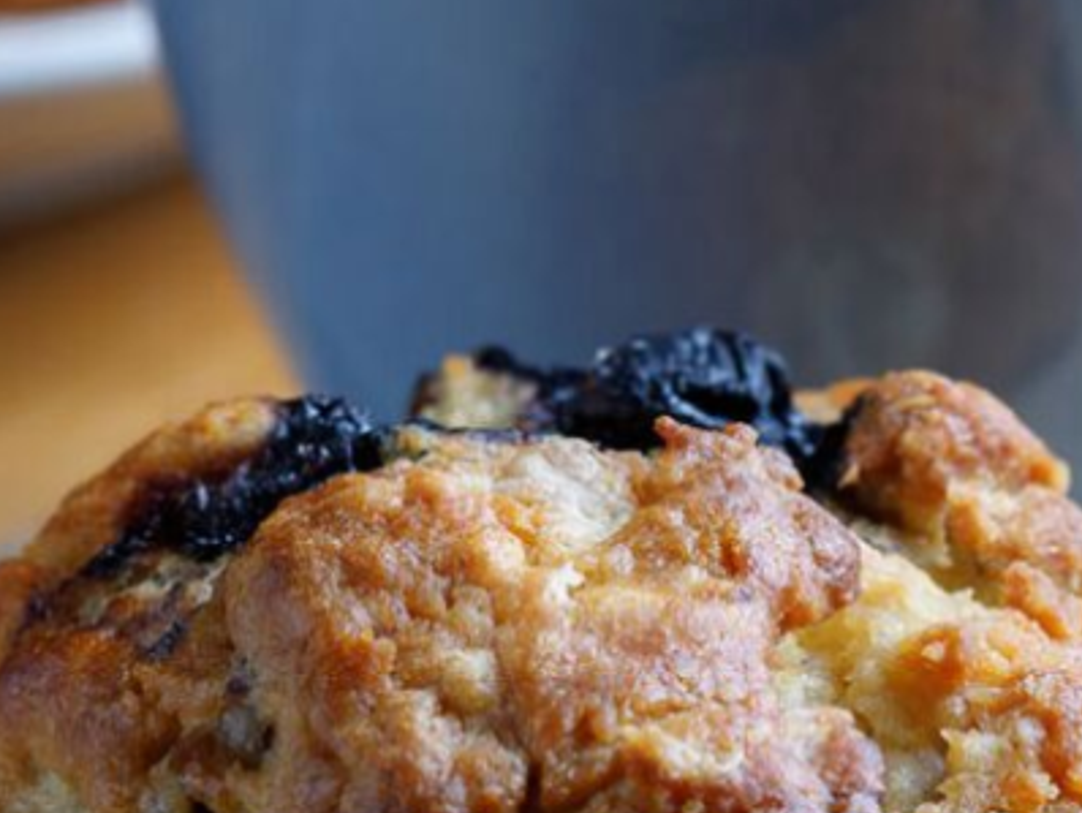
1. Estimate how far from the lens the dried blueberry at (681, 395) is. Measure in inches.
roughly 11.7 inches
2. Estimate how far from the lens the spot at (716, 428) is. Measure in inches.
roughly 11.5 inches
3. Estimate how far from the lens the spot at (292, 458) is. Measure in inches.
roughly 11.5 inches
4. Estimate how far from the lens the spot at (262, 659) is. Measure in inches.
roughly 11.0 inches
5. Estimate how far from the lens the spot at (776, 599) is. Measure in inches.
roughly 11.1 inches
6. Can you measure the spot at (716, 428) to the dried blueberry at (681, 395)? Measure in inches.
roughly 0.2 inches
